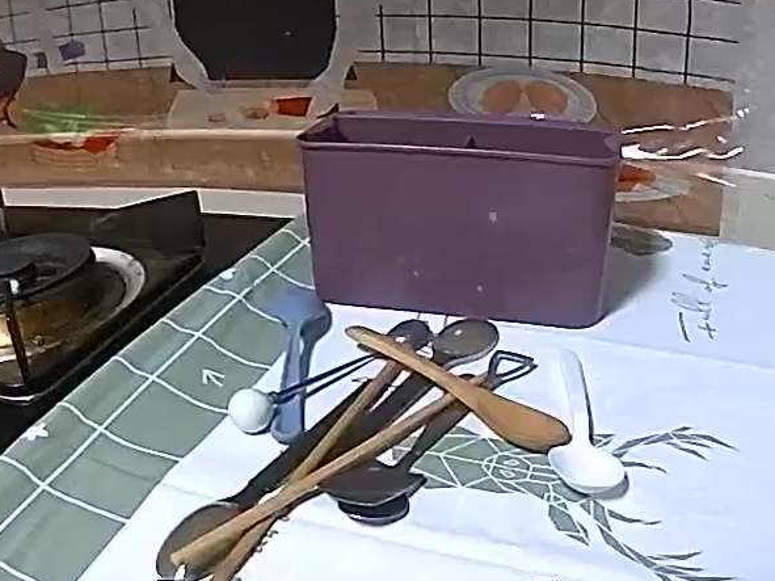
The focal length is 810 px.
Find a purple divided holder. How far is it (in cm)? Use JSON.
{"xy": [430, 210], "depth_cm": 45.8}
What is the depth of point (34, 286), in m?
0.515
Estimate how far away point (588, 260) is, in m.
0.447
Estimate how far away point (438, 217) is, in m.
0.459
